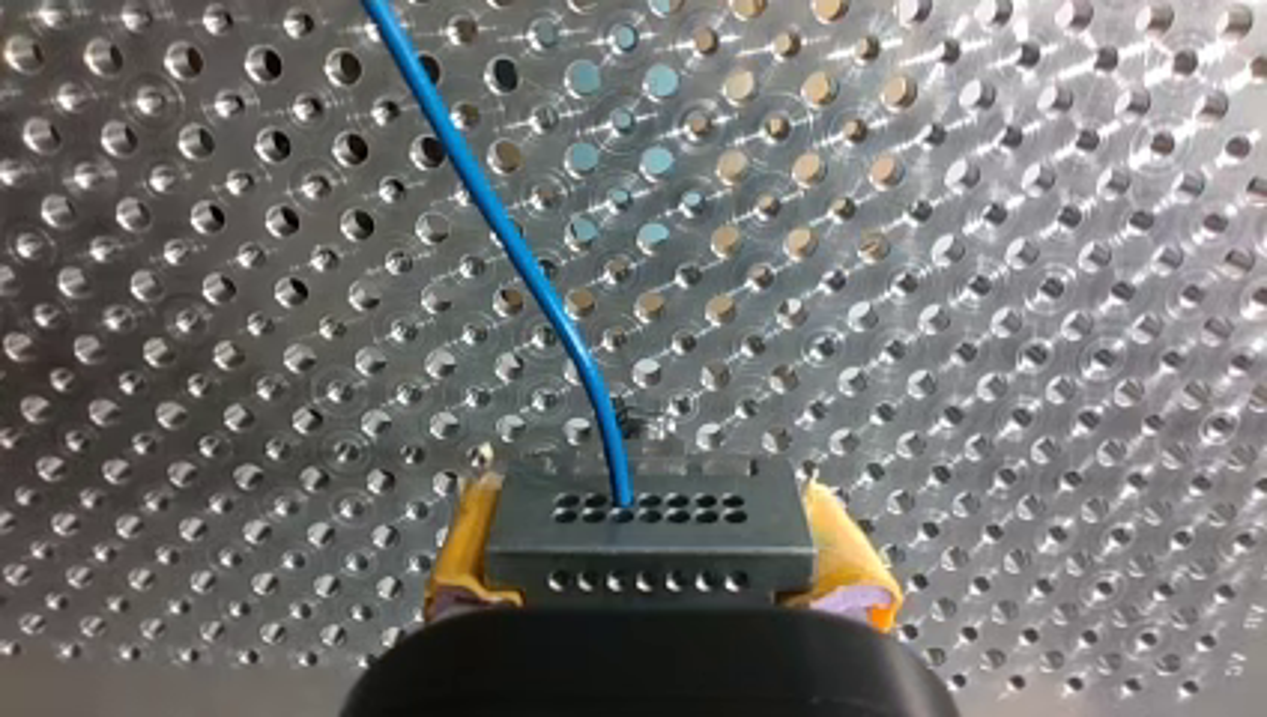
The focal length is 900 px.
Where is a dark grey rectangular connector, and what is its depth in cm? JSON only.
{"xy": [709, 545], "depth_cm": 10.9}
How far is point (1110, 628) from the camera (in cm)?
30.4
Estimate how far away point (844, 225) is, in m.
0.25
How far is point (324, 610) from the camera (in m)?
0.30
